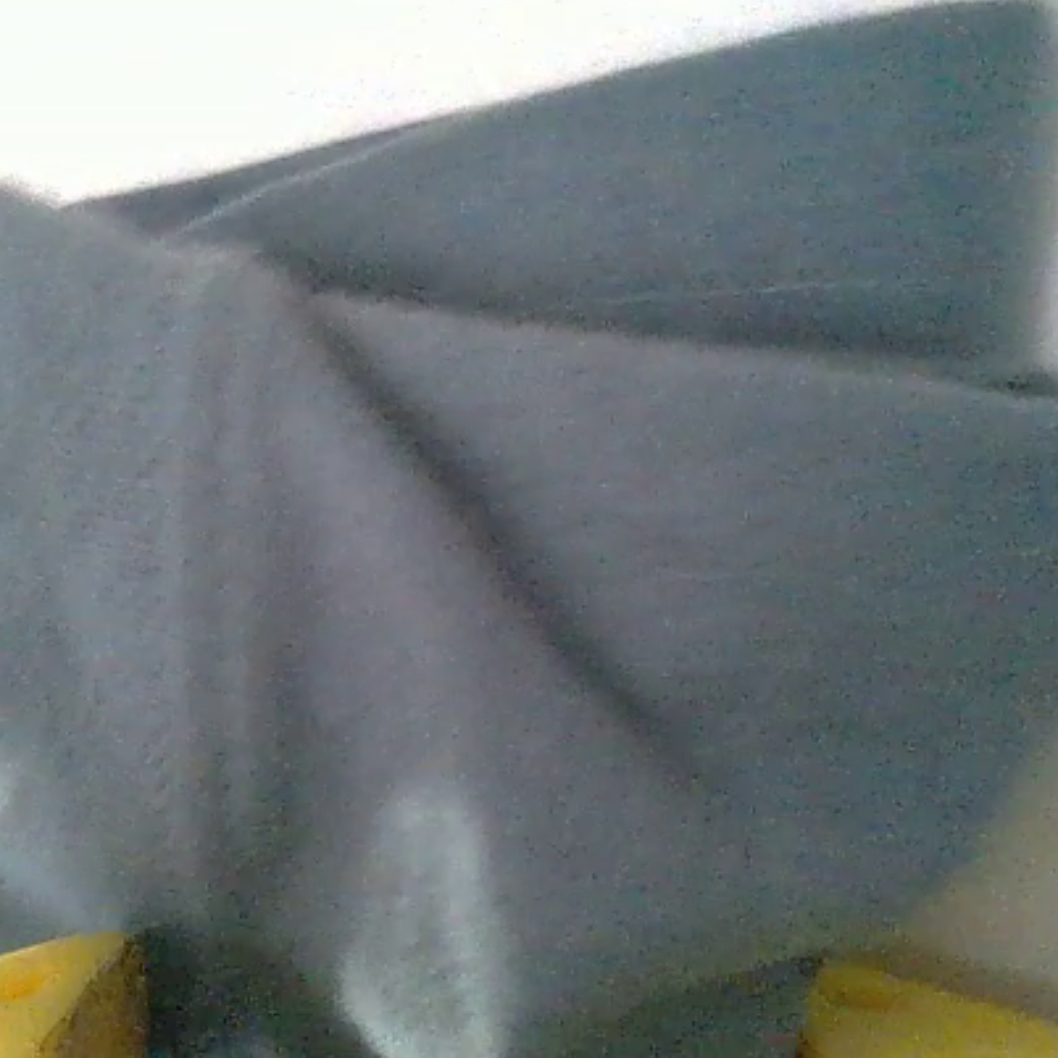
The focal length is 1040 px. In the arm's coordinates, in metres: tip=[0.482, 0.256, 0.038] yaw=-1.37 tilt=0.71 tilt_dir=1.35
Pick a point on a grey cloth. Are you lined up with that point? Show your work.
Grey cloth: at (480, 577)
Where the gripper would land if it went straight down: (428, 985)
Error right in the image ~ 0.010 m
Error up in the image ~ 0.039 m
Image right, in the arm's axes = (cos(yaw), sin(yaw)) = (cos(-1.37), sin(-1.37)) = (0.199, -0.980)
Image up, in the arm's axes = (-sin(yaw), cos(yaw)) = (0.980, 0.199)
Move = error right * image right + error up * image up = 0.010 * (0.199, -0.980) + 0.039 * (0.980, 0.199) = (0.040, -0.002) m
New position = tip + move = (0.482, 0.256) + (0.040, -0.002) = (0.522, 0.254) m
Length of the move = sqrt(0.040**2 + (-0.002)**2) = 0.040 m
Lined up (within 0.02 m)? 0.040 >= 0.02, so no
